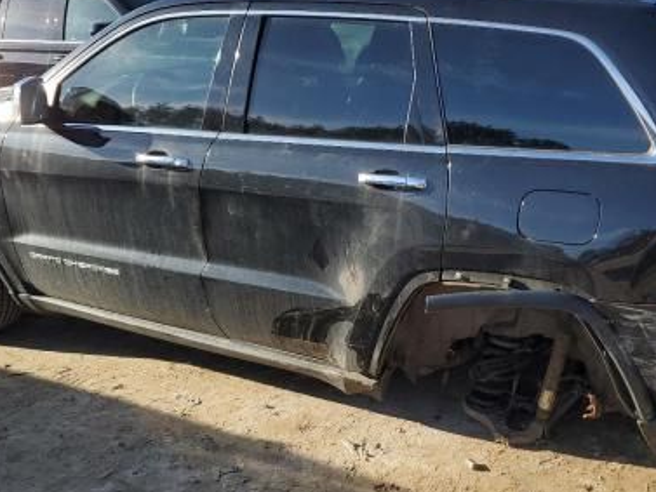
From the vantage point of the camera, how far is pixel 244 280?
11.7 ft

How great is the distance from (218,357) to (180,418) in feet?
2.12

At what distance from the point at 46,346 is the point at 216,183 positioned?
175 cm

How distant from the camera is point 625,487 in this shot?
3.16 metres

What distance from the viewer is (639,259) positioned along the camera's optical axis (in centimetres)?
267

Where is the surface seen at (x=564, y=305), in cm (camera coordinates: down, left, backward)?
(20, -79, -279)

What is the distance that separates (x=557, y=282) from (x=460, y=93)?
0.77 metres

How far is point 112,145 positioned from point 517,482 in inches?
89.5

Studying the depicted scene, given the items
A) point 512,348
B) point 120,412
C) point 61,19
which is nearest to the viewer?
point 512,348

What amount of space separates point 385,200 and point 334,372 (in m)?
0.78

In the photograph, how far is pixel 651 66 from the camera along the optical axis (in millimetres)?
2690

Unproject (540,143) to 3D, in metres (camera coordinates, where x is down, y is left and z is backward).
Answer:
(-0.35, -0.73, -2.87)

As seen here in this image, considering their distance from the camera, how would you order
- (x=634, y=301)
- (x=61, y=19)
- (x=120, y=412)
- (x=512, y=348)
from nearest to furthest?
(x=634, y=301) → (x=512, y=348) → (x=120, y=412) → (x=61, y=19)

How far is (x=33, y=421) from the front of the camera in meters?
3.80

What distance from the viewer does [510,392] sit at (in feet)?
11.2

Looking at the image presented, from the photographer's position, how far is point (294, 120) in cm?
342

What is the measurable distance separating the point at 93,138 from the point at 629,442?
8.93ft

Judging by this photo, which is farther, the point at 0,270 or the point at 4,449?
the point at 0,270

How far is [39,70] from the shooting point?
912 cm

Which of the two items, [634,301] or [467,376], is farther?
[467,376]

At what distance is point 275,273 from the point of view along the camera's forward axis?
3.48 meters

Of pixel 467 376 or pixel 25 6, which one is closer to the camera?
pixel 467 376

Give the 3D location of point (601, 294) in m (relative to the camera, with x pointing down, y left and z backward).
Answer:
(0.16, -0.90, -2.74)
